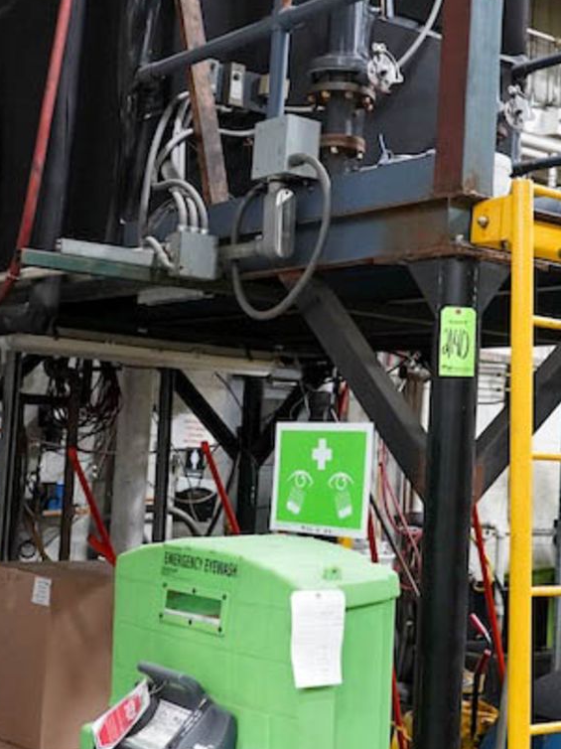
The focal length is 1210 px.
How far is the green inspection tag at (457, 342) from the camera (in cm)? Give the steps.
Opposite edges: (457, 306), (457, 378)
True size ~ 17.1 cm
Apparent size = 378 - 306 = 72 px
Depth = focal length * true size / apparent size = 1210 * 17.1 / 72 = 287.4 cm
